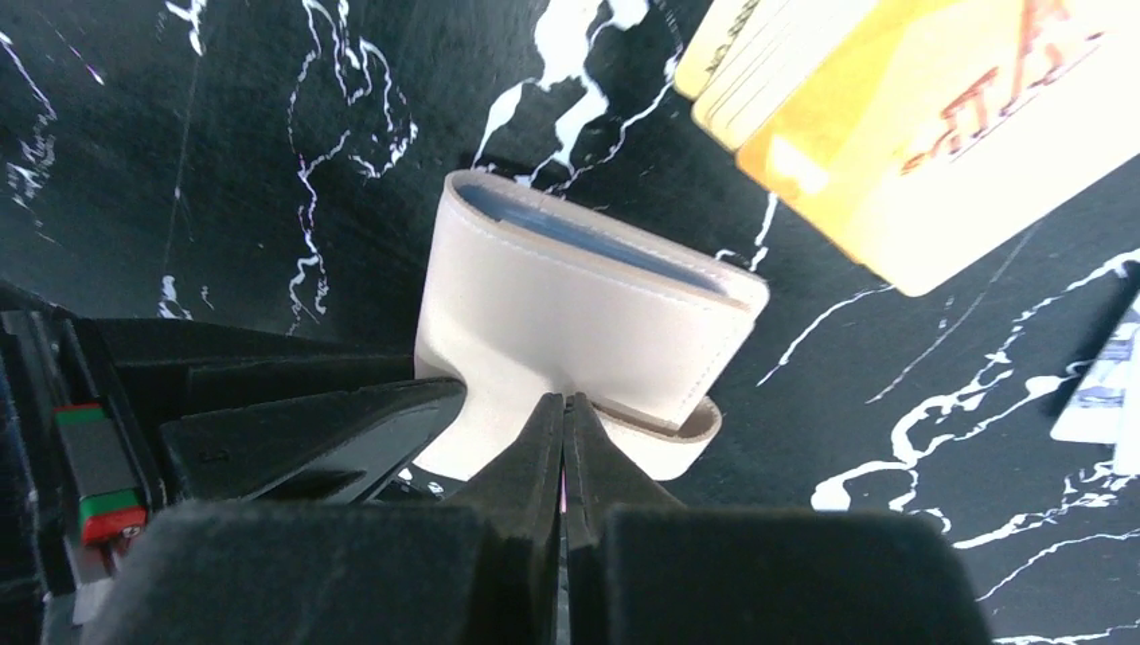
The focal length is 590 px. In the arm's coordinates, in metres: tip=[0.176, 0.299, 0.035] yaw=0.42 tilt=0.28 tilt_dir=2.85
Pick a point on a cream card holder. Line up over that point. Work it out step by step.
Cream card holder: pixel (576, 305)
Where the gripper would land: (570, 380)
Error right in the picture ≈ 0.002 m
Error up in the picture ≈ 0.026 m
Picture right, in the arm's axes = (cos(yaw), sin(yaw)) = (cos(0.42), sin(0.42)) = (0.913, 0.408)
Picture up, in the arm's axes = (-sin(yaw), cos(yaw)) = (-0.408, 0.913)
Move = error right × picture right + error up × picture up = 0.002 × (0.913, 0.408) + 0.026 × (-0.408, 0.913) = (-0.009, 0.025) m
Target = tip + move = (0.176, 0.299) + (-0.009, 0.025) = (0.167, 0.324) m
Distance to move = √((-0.009)² + 0.025²) = 0.027 m
Lined up already (within 0.02 m)? 0.027 ≥ 0.02, so no
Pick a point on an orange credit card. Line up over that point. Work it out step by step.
Orange credit card: pixel (956, 121)
Where the gripper would land: (570, 380)
Error right in the picture ≈ 0.069 m
Error up in the picture ≈ 0.073 m
Picture right, in the arm's axes = (cos(yaw), sin(yaw)) = (cos(0.42), sin(0.42)) = (0.913, 0.408)
Picture up, in the arm's axes = (-sin(yaw), cos(yaw)) = (-0.408, 0.913)
Move = error right × picture right + error up × picture up = 0.069 × (0.913, 0.408) + 0.073 × (-0.408, 0.913) = (0.033, 0.095) m
Target = tip + move = (0.176, 0.299) + (0.033, 0.095) = (0.209, 0.394) m
Distance to move = √(0.033² + 0.095²) = 0.101 m
Lined up already (within 0.02 m)? 0.101 ≥ 0.02, so no
